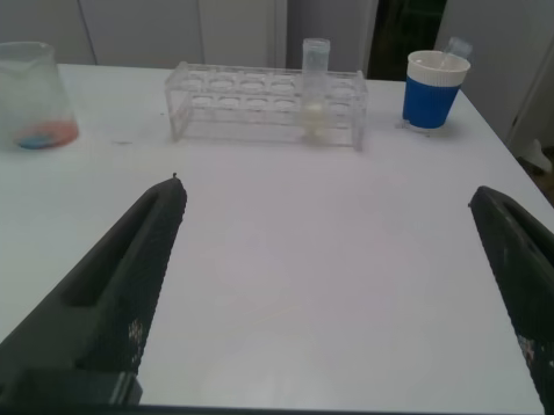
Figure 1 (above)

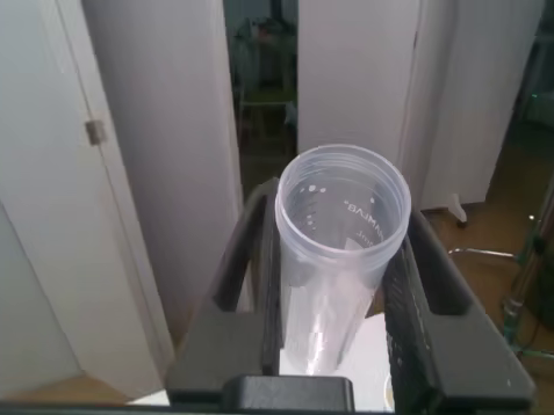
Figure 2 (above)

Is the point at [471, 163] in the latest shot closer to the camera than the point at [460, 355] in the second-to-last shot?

No.

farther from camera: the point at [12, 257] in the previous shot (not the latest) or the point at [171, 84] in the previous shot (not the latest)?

The point at [171, 84] in the previous shot (not the latest).

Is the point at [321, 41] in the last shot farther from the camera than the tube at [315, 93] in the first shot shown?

Yes.

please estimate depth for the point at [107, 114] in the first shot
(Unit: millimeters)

Approximately 535 millimeters.

